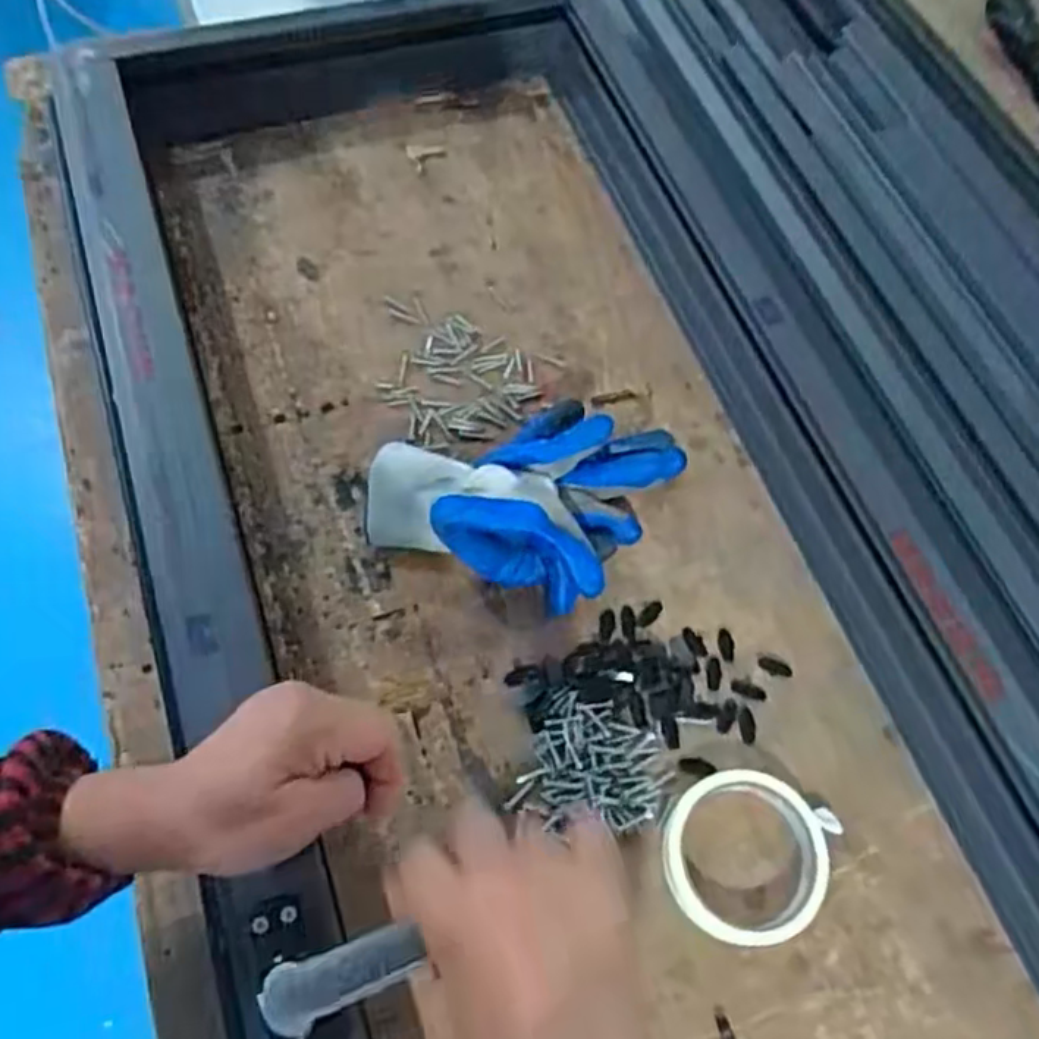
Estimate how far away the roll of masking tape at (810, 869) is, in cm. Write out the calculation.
Edges: (661, 832), (842, 832)
Actual size ≈ 10.6 cm
Apparent size = 842 - 661 = 181 px
Focal length ≈ 860 px
Distance from the camera = focal length · actual size / apparent size = 860 · 10.6 / 181 = 50.4 cm
